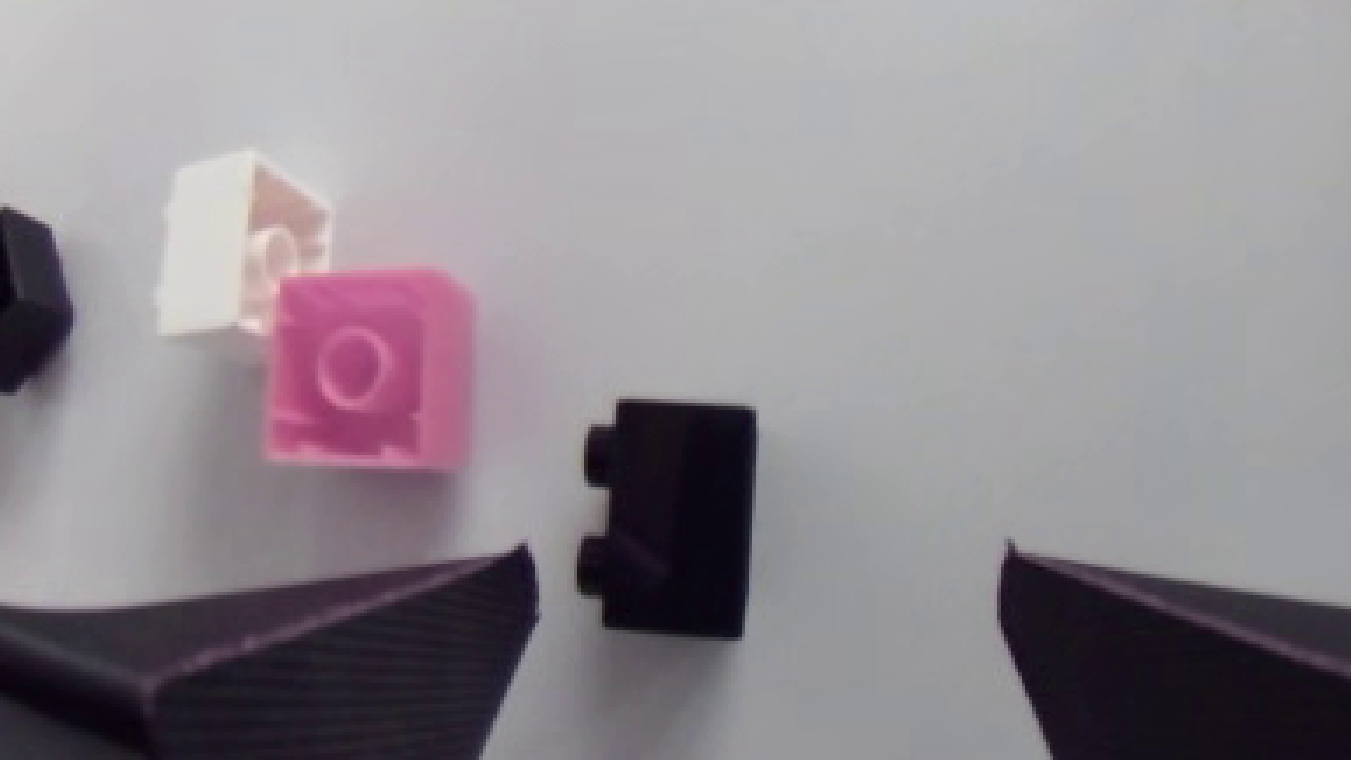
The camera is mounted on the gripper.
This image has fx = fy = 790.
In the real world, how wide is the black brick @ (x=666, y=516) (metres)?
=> About 0.019 m
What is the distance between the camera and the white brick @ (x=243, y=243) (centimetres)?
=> About 11.0 cm
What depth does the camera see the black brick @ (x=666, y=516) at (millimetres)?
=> About 104 mm
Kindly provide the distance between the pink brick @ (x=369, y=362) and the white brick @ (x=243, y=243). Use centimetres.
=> About 3.1 cm
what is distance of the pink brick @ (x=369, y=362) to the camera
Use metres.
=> About 0.119 m
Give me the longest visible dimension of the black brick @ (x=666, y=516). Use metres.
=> About 0.031 m
